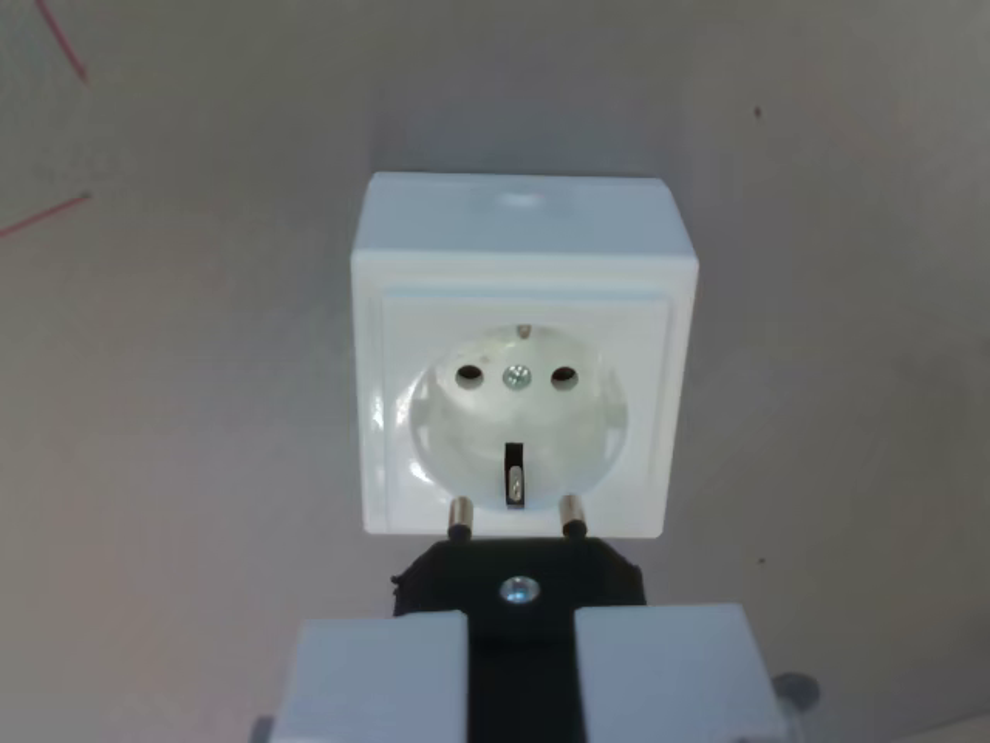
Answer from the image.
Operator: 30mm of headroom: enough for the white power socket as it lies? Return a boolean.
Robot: False
